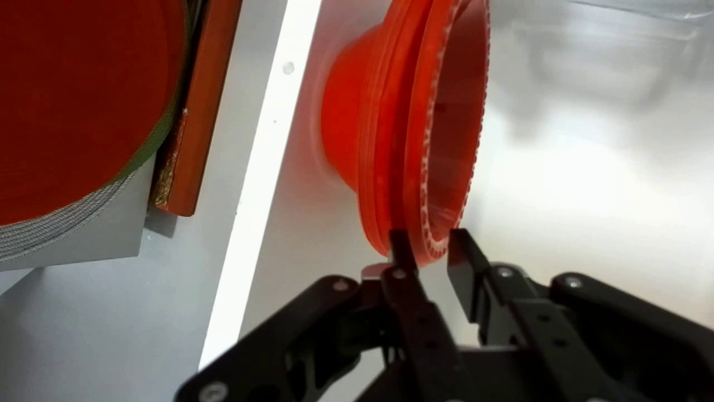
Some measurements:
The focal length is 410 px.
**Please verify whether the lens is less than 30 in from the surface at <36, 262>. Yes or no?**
yes

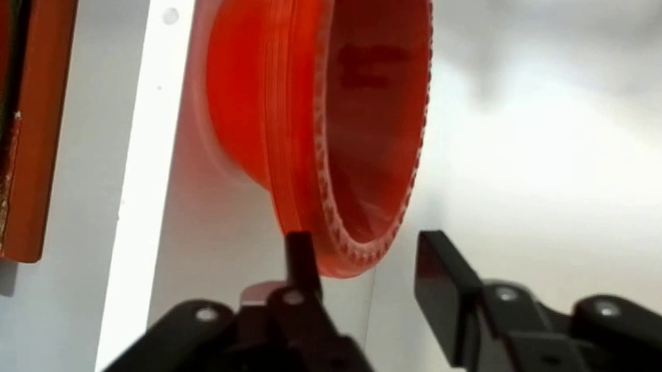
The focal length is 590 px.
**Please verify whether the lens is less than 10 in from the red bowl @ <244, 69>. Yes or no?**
yes

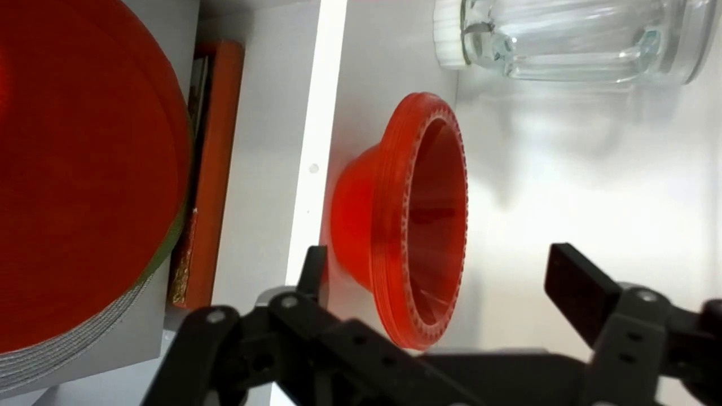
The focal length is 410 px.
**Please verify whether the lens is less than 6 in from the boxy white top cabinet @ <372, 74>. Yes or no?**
no

